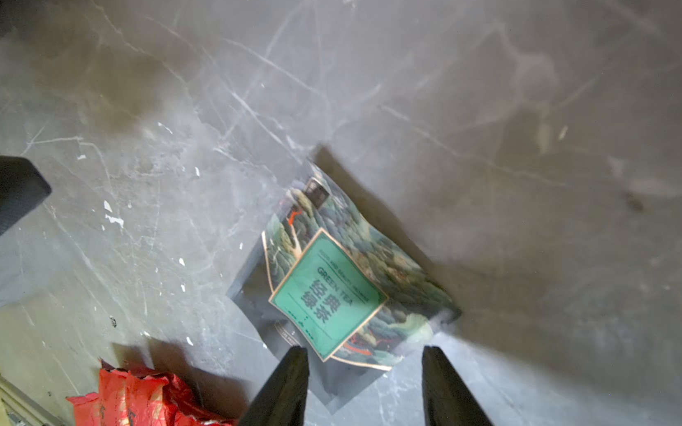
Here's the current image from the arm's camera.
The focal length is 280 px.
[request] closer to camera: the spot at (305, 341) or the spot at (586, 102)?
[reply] the spot at (586, 102)
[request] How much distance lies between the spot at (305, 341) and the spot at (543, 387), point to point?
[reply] 10.4 cm
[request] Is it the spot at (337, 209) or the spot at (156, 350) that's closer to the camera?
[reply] the spot at (337, 209)
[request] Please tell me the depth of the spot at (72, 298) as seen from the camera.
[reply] 29.4 cm
